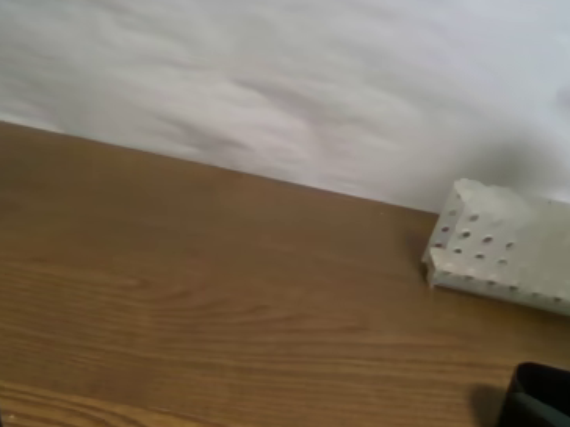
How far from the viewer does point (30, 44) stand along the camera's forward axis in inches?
22.58

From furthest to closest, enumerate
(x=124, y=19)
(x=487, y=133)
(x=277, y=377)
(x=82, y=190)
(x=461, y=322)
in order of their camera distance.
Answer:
(x=487, y=133), (x=124, y=19), (x=82, y=190), (x=461, y=322), (x=277, y=377)

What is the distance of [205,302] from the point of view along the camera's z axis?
1.305 ft

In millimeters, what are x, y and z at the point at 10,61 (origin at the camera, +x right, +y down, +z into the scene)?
(-326, -180, 582)

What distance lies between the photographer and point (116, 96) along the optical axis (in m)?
0.60

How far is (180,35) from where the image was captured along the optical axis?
56.9 cm

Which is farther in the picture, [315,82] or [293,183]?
[293,183]

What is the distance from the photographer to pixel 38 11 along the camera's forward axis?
558 mm

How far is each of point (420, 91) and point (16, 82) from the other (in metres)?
0.48

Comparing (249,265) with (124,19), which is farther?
(124,19)

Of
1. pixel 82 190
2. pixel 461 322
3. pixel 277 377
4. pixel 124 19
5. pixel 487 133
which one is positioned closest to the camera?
pixel 277 377

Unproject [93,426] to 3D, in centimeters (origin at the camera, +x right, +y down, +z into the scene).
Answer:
(-10.9, 12.1, 27.5)

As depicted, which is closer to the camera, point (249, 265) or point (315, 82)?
point (249, 265)

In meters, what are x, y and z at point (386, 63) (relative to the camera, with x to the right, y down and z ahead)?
(0.111, -0.167, 0.584)

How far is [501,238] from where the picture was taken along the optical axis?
47.5 cm

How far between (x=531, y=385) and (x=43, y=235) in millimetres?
397

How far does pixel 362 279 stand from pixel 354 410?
6.54 inches

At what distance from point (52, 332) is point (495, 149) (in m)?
0.53

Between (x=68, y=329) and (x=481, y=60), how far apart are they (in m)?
0.51

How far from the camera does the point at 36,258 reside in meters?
0.40

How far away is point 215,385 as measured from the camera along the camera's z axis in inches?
12.80

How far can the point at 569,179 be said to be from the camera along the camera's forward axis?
25.28 inches

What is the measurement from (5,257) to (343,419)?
11.26 inches
